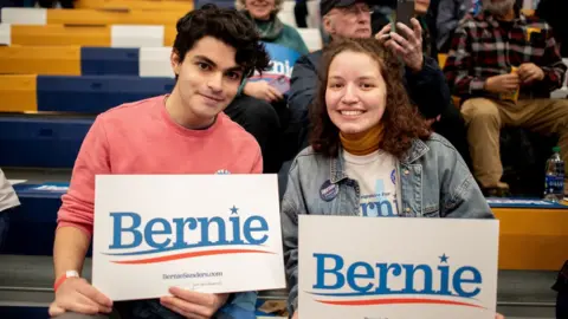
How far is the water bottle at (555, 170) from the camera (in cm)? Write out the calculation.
Endpoints: (556, 146), (553, 201)
True size ~ 26.7 cm
Size in pixels = sqrt((556 - 553)**2 + (201 - 146)**2) = 55 px
Focal length ~ 530 px
Depth = focal length * true size / size in pixels = 530 * 26.7 / 55 = 257.3 cm
